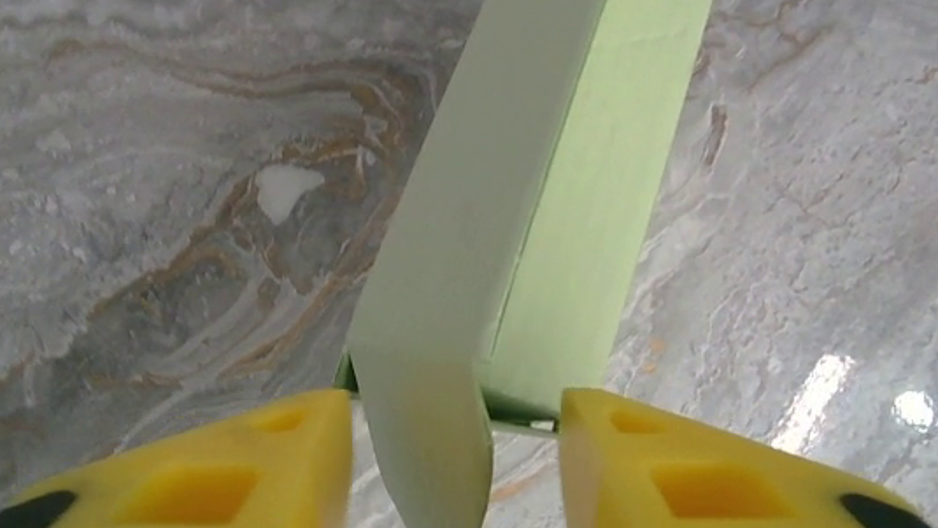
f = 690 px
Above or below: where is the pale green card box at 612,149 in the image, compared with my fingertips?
Above

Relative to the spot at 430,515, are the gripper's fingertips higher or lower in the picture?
Higher

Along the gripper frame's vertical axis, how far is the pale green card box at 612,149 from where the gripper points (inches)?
Up: 0.9 inches

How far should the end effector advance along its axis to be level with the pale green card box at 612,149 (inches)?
About 1.7 inches

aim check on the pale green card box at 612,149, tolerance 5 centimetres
Yes

